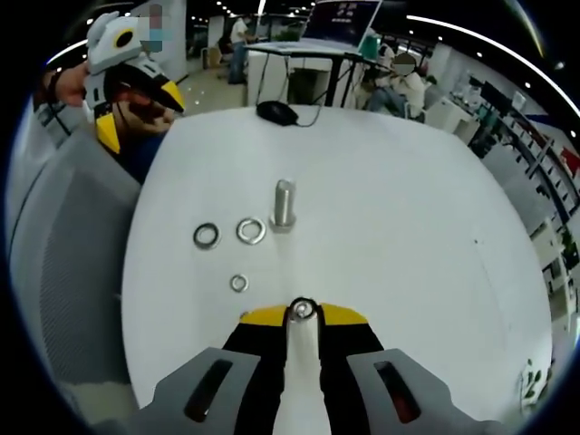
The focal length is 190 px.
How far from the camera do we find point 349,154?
0.343m

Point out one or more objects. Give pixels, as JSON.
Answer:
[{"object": "small silver ring washer", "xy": [303, 310]}]

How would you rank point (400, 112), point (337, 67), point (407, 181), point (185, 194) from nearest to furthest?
point (185, 194), point (407, 181), point (337, 67), point (400, 112)

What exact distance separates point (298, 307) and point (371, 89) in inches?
91.25

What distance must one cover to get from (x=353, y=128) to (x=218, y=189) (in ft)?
1.145

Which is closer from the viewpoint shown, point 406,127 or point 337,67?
point 406,127

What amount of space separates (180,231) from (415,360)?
1.087ft

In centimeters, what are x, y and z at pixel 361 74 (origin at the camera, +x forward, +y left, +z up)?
(156.6, -70.1, 159.9)

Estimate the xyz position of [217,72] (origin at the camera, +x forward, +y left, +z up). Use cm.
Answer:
(317.6, 182.9, 342.0)

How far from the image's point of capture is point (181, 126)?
1.192ft

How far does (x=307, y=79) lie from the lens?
6.198 feet

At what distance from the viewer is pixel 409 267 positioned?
0.718ft

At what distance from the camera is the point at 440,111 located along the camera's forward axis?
5.717ft

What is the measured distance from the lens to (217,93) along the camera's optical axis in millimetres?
2390

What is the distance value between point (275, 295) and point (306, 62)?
200.2cm

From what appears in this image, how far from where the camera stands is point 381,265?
21.8 cm

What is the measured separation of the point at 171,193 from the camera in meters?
0.246

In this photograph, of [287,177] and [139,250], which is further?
[287,177]
